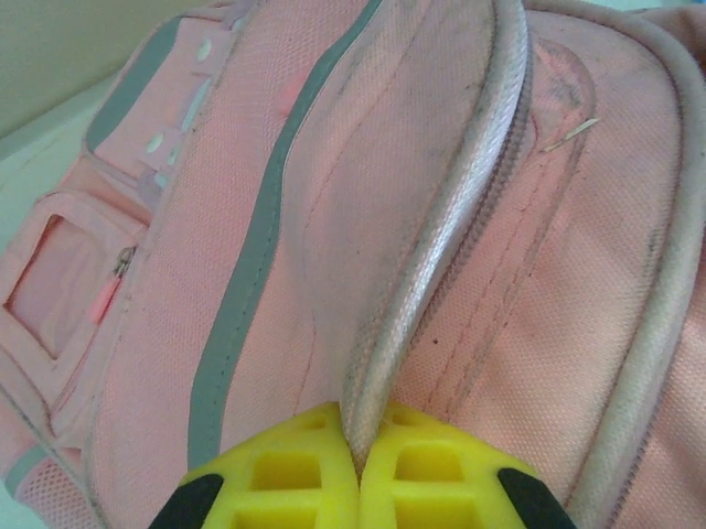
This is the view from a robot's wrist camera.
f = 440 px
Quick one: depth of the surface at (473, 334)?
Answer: 93 millimeters
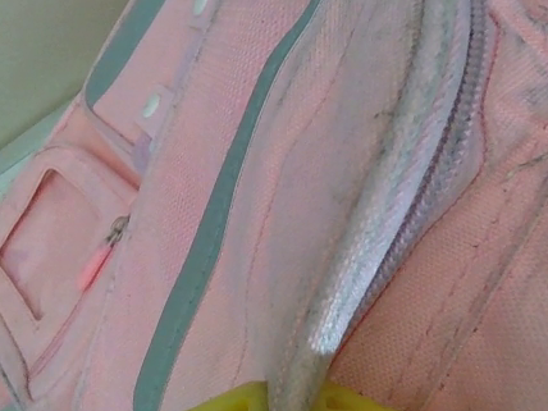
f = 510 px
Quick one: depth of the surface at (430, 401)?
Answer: 98 millimeters
